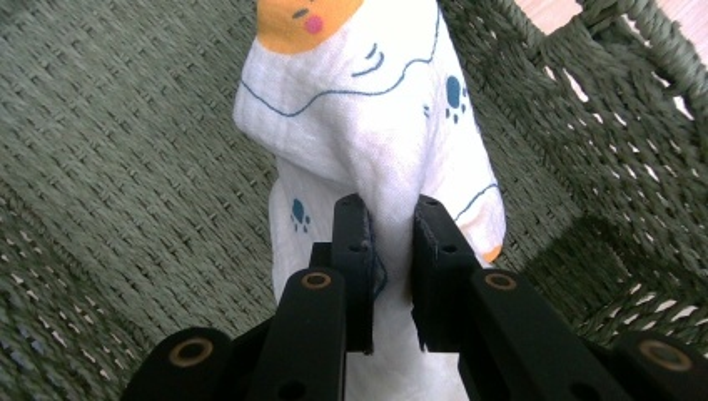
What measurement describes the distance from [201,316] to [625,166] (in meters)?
0.231

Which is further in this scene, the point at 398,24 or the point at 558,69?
the point at 558,69

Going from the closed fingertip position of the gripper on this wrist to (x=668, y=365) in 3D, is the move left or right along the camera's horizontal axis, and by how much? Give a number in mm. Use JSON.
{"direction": "right", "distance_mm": 36}

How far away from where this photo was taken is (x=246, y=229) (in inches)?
8.45

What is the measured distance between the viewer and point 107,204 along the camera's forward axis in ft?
0.705

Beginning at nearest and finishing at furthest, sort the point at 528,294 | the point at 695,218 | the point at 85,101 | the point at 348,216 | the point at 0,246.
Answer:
the point at 528,294 → the point at 348,216 → the point at 695,218 → the point at 0,246 → the point at 85,101

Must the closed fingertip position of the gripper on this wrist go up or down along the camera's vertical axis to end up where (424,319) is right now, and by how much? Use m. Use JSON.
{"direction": "down", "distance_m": 0.020}

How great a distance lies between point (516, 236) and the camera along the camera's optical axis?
21.0cm

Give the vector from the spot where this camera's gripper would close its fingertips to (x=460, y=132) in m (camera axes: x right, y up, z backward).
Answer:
(0.026, 0.031, -0.010)

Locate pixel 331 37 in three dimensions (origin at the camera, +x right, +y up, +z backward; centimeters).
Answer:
(-0.6, 4.2, -9.3)

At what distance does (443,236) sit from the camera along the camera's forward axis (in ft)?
0.274

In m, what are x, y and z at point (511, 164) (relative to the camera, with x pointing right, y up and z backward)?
(0.091, 0.021, -0.208)

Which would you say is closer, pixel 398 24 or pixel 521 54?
pixel 398 24

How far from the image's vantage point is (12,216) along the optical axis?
207mm

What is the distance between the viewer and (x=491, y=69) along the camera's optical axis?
0.185m

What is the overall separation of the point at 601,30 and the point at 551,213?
0.123 m

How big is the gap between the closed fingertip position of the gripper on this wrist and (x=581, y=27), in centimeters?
8.9

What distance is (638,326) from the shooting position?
18.5 centimetres

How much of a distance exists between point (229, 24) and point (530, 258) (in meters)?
0.220

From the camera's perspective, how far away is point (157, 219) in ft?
0.707

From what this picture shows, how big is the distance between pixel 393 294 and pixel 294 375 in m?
0.050

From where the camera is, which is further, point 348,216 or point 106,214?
point 106,214

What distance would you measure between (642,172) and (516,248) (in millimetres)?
82

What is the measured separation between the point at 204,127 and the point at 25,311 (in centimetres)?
12.5

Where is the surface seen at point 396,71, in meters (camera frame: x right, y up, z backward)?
(0.011, 0.033, -0.093)

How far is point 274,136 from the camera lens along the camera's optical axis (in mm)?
120

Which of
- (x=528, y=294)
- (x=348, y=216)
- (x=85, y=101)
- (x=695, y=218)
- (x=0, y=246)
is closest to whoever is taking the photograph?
(x=528, y=294)
